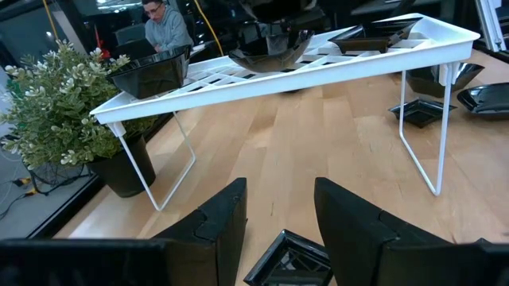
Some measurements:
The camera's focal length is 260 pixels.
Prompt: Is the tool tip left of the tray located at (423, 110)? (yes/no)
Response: yes

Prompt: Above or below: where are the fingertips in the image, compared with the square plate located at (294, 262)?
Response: above

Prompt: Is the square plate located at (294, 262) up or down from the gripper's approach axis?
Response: down

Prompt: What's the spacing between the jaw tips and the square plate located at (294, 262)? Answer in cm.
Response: 14.7cm

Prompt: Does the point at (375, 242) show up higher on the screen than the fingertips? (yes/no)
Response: no

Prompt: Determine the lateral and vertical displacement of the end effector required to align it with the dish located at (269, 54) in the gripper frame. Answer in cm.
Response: 0.1cm right, 5.4cm up

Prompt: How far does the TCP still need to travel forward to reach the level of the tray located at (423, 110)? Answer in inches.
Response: 10.4in

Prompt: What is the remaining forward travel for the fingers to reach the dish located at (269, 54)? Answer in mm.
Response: 149mm

